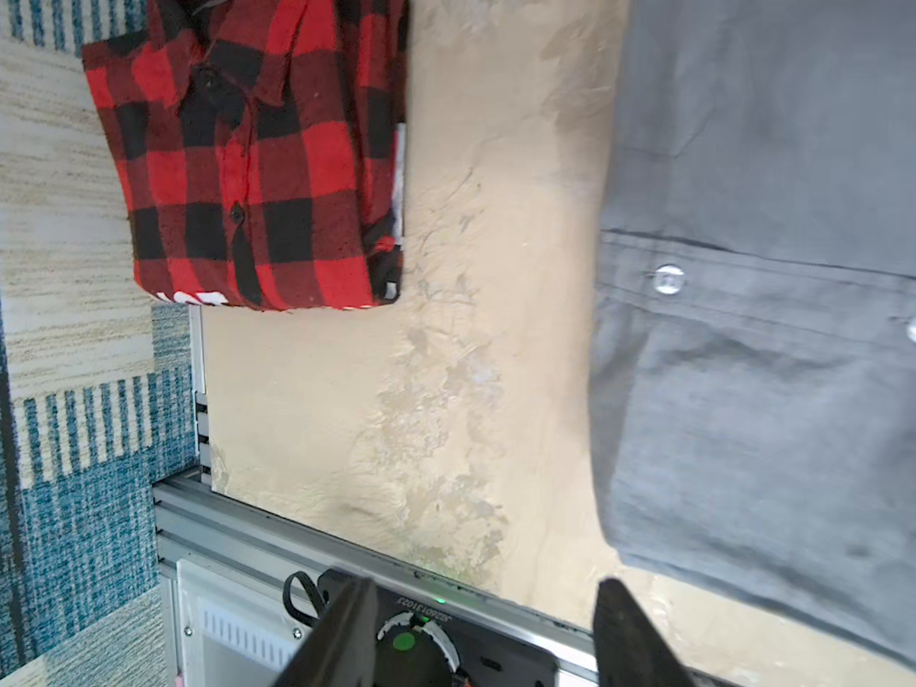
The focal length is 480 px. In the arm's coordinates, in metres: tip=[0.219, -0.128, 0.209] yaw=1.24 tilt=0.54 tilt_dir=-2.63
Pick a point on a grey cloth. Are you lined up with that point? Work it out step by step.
Grey cloth: at (909, 103)
Going straight down, the gripper lands at: (604, 406)
Error right in the picture ~ 0.093 m
Error up in the picture ~ 0.107 m
Picture right, in the arm's axes = (cos(yaw), sin(yaw)) = (cos(1.24), sin(1.24)) = (0.325, 0.946)
Picture up, in the arm's axes = (-sin(yaw), cos(yaw)) = (-0.946, 0.325)
Move = error right * picture right + error up * picture up = 0.093 * (0.325, 0.946) + 0.107 * (-0.946, 0.325) = (-0.071, 0.123) m
Goal = tip + move = (0.219, -0.128) + (-0.071, 0.123) = (0.148, -0.005) m
Length of the move = sqrt((-0.071)**2 + 0.123**2) = 0.142 m
Lined up (within 0.02 m)? 0.142 >= 0.02, so no
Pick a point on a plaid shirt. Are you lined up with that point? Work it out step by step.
Plaid shirt: at (246, 97)
Going straight down, the gripper lands at: (604, 406)
Error right in the picture ~ -0.233 m
Error up in the picture ~ 0.166 m
Picture right, in the arm's axes = (cos(yaw), sin(yaw)) = (cos(1.24), sin(1.24)) = (0.325, 0.946)
Picture up, in the arm's axes = (-sin(yaw), cos(yaw)) = (-0.946, 0.325)
Move = error right * picture right + error up * picture up = -0.233 * (0.325, 0.946) + 0.166 * (-0.946, 0.325) = (-0.233, -0.166) m
Goal = tip + move = (0.219, -0.128) + (-0.233, -0.166) = (-0.014, -0.294) m
Length of the move = sqrt((-0.233)**2 + (-0.166)**2) = 0.286 m
Lined up (within 0.02 m)? 0.286 >= 0.02, so no
